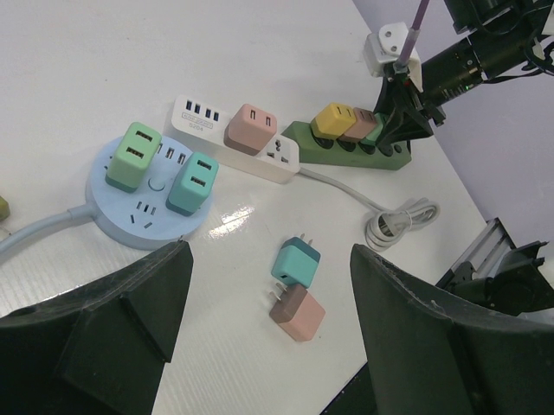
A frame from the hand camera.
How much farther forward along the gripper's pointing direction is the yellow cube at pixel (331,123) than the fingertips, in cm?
About 26.7 cm.
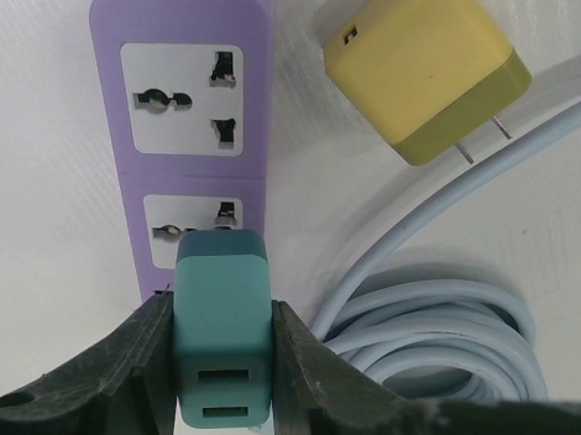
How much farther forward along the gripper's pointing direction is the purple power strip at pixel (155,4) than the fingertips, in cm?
About 4.6 cm.
